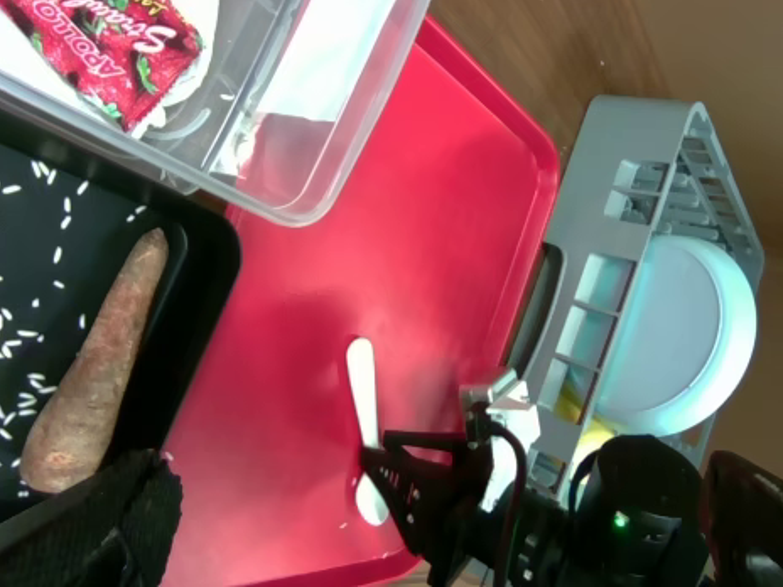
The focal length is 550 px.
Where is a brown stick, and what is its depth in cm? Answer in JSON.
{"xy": [70, 437], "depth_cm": 23.7}
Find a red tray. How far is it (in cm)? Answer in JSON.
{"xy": [402, 274], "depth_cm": 40.4}
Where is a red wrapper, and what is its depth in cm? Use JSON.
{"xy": [107, 29], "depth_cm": 21.5}
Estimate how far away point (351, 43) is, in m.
0.244
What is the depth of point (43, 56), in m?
0.205
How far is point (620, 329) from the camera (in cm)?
47.1
